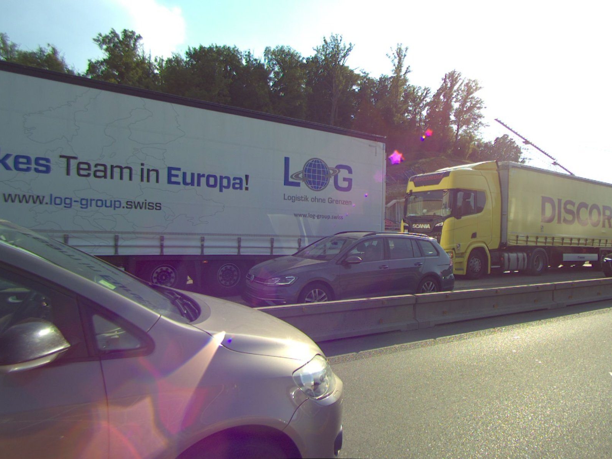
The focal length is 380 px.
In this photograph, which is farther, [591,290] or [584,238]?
[584,238]

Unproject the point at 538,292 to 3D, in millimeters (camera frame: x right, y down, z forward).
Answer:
(4865, 1255, 7602)

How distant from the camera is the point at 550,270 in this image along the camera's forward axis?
1507cm

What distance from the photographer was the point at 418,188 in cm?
1287

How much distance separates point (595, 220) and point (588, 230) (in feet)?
2.48

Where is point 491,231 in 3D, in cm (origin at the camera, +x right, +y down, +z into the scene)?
(654, 7, 1288)

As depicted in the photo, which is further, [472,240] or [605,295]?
[472,240]

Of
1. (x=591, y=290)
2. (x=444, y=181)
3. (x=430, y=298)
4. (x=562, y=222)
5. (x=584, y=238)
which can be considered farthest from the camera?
(x=584, y=238)

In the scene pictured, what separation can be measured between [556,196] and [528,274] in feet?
12.8

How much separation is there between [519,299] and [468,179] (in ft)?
19.4

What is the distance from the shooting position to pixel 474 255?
1259 cm

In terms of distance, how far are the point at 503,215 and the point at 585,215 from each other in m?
6.23

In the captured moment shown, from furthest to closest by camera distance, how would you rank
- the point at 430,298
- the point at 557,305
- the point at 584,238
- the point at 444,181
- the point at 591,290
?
the point at 584,238
the point at 444,181
the point at 591,290
the point at 557,305
the point at 430,298

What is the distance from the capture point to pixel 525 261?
13.9m

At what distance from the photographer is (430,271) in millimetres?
7452

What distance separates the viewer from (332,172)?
374 inches

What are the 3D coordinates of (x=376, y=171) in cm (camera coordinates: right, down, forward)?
(194, -150, 1016)

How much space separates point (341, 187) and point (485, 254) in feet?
20.9

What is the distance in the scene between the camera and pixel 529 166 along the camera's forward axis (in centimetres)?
1382

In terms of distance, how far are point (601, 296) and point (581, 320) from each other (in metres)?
3.48

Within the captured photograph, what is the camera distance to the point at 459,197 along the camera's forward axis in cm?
1175

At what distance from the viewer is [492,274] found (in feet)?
43.3

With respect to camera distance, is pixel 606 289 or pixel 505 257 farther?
pixel 505 257
